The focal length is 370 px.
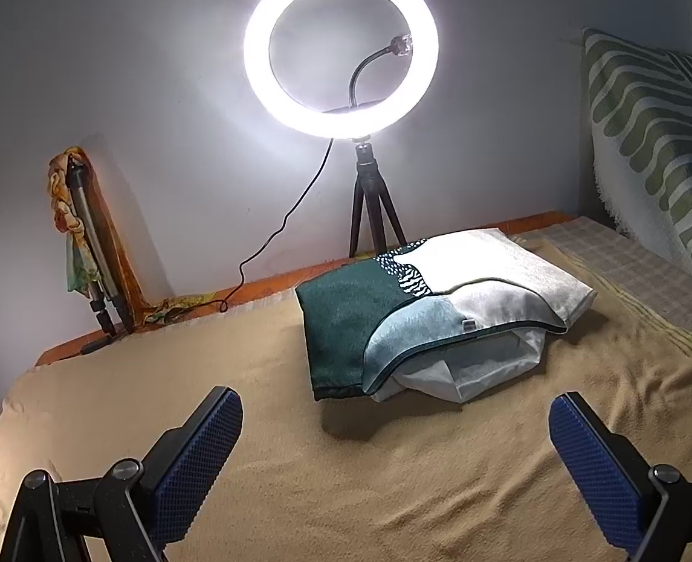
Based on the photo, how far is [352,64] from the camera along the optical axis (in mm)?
486

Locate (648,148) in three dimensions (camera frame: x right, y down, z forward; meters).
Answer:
(0.530, -0.247, 0.473)

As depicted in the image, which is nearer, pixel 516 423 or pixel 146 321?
pixel 516 423

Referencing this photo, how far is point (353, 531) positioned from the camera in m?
0.237

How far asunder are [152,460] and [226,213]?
0.571 meters

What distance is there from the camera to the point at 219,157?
0.556 metres

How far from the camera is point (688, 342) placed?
0.284m

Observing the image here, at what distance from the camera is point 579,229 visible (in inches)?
23.17

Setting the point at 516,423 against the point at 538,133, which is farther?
the point at 538,133

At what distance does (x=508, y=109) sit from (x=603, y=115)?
0.649ft

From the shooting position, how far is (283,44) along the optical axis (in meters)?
0.461

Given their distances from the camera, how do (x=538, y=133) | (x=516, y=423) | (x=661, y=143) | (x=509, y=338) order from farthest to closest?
(x=538, y=133) → (x=661, y=143) → (x=509, y=338) → (x=516, y=423)

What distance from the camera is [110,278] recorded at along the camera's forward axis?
0.554 m

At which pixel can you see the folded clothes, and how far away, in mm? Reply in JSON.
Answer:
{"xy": [439, 316], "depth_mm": 362}

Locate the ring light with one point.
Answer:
(341, 49)

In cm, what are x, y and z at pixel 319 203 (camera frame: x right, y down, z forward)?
(-4.6, -13.0, 62.0)

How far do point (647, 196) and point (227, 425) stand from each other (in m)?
0.732

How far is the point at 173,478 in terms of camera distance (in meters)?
0.069

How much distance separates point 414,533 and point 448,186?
1.866 ft
